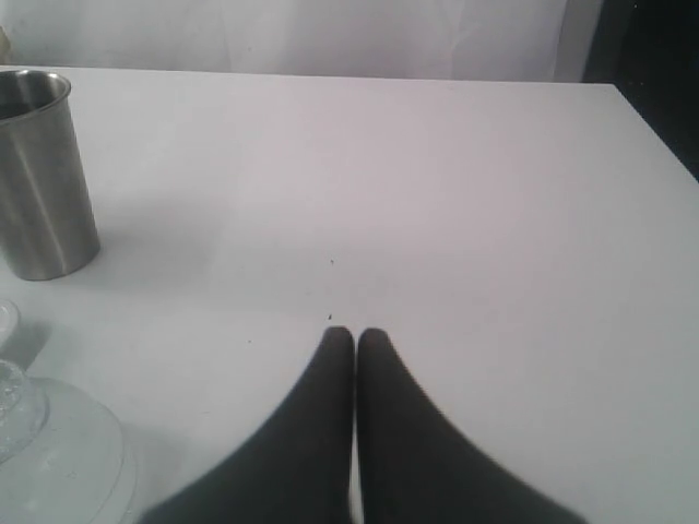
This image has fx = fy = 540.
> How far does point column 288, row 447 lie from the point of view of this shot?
The camera is 2.8 in from point column 288, row 447.
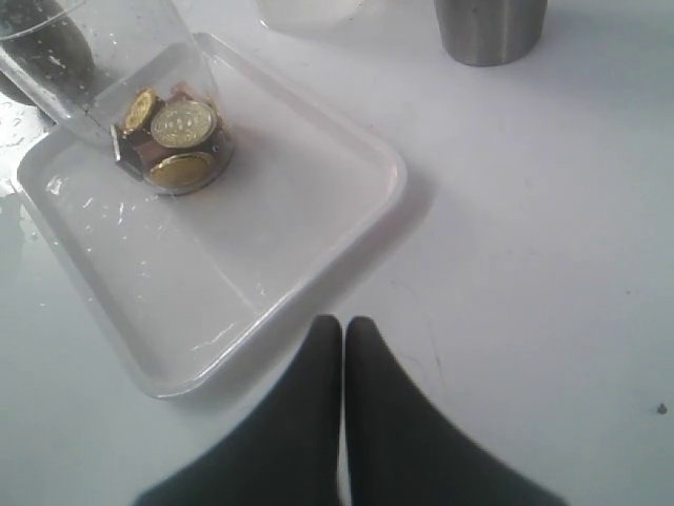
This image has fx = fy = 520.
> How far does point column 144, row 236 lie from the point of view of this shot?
The camera is 12.6 in from point column 144, row 236.
